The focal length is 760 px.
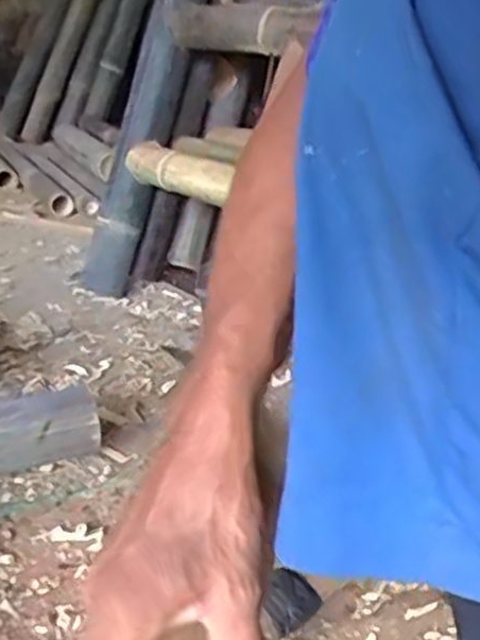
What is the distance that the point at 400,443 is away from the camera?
320 mm

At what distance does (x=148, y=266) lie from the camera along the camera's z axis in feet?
4.184

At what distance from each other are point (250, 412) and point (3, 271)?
44.52 inches

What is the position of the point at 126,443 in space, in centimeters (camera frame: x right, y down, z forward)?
(-12.7, 13.9, 86.3)

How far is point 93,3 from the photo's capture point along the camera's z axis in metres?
2.390

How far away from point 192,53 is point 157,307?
0.399m

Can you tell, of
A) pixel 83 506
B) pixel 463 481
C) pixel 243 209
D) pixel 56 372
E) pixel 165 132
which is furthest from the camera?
pixel 165 132

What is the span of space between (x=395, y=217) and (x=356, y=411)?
93mm

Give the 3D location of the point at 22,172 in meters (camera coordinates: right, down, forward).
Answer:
(-0.566, -0.385, 2.024)

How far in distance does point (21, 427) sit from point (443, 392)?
57.2 cm

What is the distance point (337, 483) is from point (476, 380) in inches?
3.25

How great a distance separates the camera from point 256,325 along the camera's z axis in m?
0.391

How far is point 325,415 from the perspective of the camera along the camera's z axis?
322mm

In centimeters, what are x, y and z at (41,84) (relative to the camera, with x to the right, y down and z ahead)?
(-63.2, -75.4, 248.1)

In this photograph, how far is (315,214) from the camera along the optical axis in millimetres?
293

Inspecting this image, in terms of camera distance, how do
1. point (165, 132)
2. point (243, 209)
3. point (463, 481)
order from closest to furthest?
point (463, 481) → point (243, 209) → point (165, 132)

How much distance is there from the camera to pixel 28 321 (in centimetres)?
117.2

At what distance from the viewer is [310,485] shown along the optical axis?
323 millimetres

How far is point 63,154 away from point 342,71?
198.7 centimetres

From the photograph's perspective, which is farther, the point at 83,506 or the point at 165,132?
the point at 165,132

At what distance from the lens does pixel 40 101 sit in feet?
8.034

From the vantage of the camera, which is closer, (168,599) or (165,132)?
(168,599)

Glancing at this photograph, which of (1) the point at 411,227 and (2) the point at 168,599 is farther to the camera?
(2) the point at 168,599
